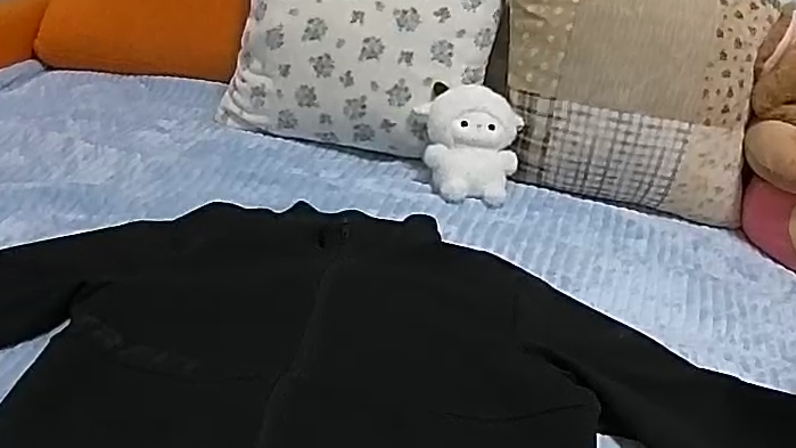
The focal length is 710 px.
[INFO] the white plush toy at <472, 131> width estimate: 10.9 centimetres
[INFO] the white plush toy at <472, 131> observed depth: 94.5 centimetres
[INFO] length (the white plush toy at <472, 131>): 16.3 centimetres
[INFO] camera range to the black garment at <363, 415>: 55.4 centimetres
